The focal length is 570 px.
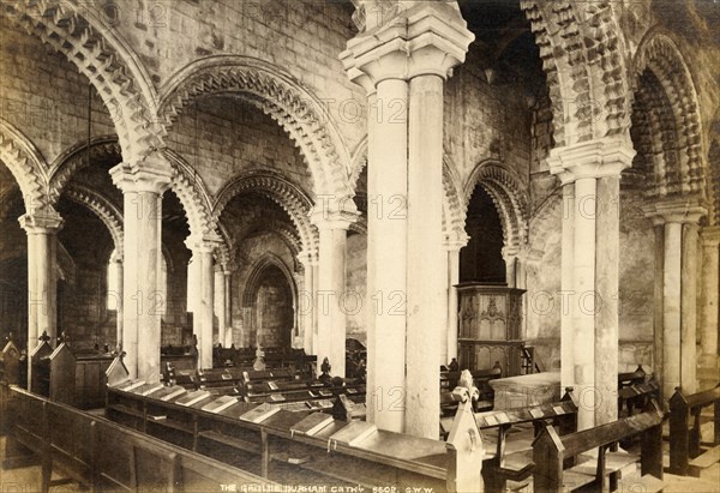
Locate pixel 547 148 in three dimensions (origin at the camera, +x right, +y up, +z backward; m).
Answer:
(5.55, 2.91, -16.97)

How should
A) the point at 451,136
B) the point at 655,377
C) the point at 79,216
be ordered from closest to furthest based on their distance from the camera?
the point at 655,377
the point at 451,136
the point at 79,216

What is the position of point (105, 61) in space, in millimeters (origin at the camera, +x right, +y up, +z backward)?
(-3551, 2573, -8000)

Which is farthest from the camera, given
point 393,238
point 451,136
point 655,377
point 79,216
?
point 79,216

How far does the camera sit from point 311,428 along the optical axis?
4430 millimetres

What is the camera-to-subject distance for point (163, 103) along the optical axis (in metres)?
8.72

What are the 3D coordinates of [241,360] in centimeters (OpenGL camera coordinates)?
(-323, -311, -1570)

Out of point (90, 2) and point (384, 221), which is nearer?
point (384, 221)

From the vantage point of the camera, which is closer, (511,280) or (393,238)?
(393,238)

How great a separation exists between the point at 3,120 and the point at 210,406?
28.7 feet

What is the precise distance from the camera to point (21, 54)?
11078 mm

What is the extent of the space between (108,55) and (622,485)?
8.32m

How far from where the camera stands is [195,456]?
11.1 feet

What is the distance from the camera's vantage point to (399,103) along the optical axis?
16.4ft

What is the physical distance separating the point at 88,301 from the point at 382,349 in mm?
18692

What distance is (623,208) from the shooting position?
16.4 meters

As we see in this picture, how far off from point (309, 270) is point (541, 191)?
24.3 ft

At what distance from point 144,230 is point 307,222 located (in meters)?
8.34

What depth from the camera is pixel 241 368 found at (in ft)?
39.2

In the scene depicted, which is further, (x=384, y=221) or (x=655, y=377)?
(x=655, y=377)

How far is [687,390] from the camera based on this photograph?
10.5m

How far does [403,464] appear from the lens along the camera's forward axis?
142 inches

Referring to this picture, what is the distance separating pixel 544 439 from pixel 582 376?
10.7ft
